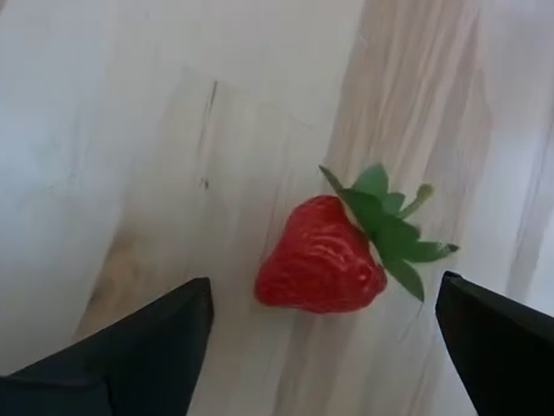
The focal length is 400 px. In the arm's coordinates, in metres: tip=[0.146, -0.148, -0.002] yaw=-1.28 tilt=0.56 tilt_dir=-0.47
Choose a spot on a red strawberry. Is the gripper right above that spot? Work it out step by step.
Red strawberry: at (322, 257)
Spot straight below the gripper: (315, 292)
Gap right in the picture ≈ 0.001 m
Gap up in the picture ≈ 0.010 m
Picture right, in the arm's axes = (cos(yaw), sin(yaw)) = (cos(-1.28), sin(-1.28)) = (0.287, -0.958)
Picture up, in the arm's axes = (-sin(yaw), cos(yaw)) = (0.958, 0.287)
Move = gap right * picture right + gap up * picture up = 0.001 * (0.287, -0.958) + 0.010 * (0.958, 0.287) = (0.010, 0.002) m
New position = tip + move = (0.146, -0.148) + (0.010, 0.002) = (0.156, -0.146) m
Distance to move = sqrt(0.010^2 + 0.002^2) = 0.010 m
Lined up (within 0.02 m)? 0.010 < 0.02, so yes
